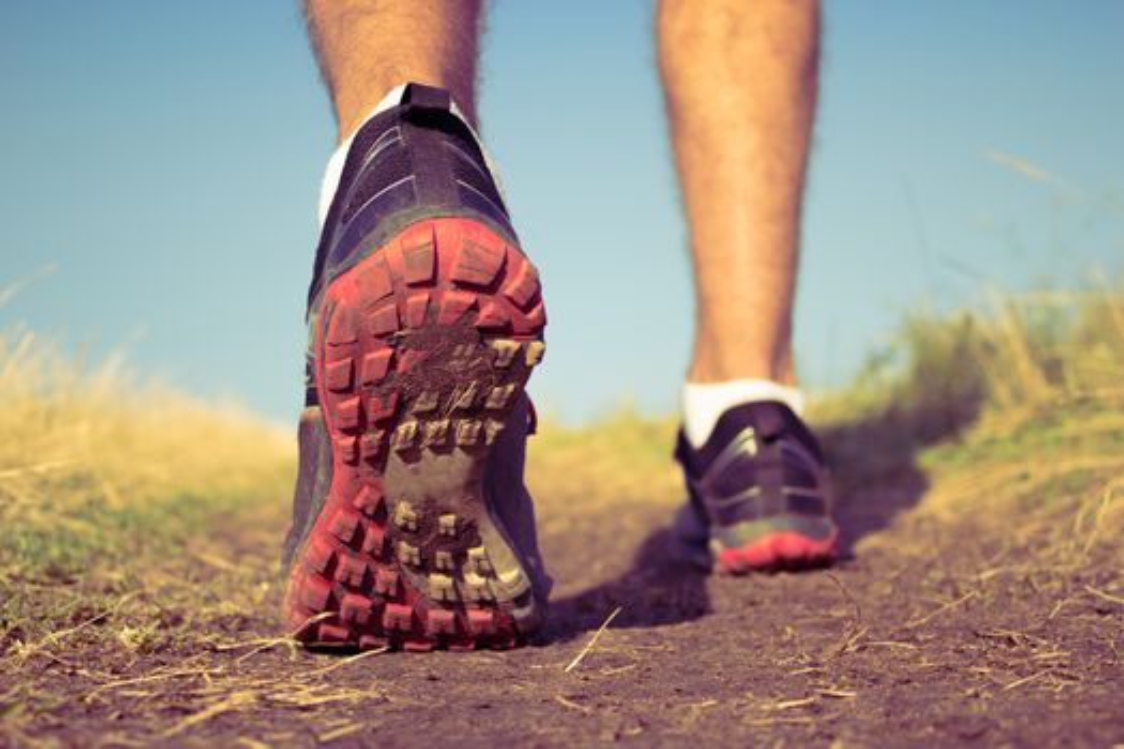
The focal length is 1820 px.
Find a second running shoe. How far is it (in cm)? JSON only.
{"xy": [416, 401], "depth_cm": 71.5}
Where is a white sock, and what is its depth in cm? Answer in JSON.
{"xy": [345, 148], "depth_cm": 79.7}
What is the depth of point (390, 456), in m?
0.727
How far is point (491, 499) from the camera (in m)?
0.758
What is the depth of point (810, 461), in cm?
106.2
